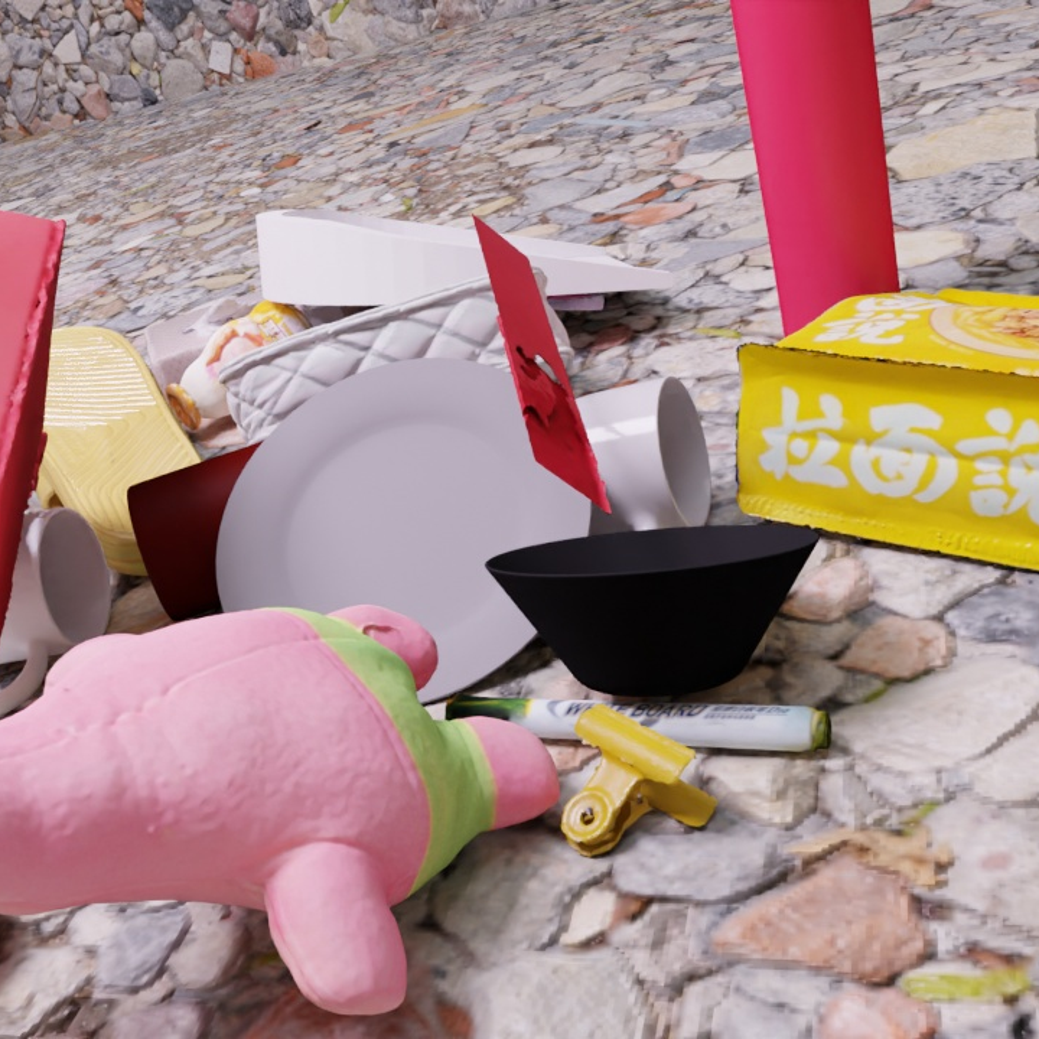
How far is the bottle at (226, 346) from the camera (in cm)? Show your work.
Endpoints: (293, 306), (184, 429)
Actual span ≈ 11.4 cm
Span in the image = √((293 − 184)² + (429 − 306)²) = 164 px
Focal length ≈ 1320 px
Distance from the camera = focal length × actual span / span in the image = 1320 × 11.4 / 164 = 91.8 cm
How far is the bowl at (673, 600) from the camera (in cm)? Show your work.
Endpoints: (487, 564), (819, 539)
Actual span ≈ 12.7 cm
Span in the image = √((819 − 487)² + (564 − 539)²) = 333 px
Distance from the camera = focal length × actual span / span in the image = 1320 × 12.7 / 333 = 50.3 cm
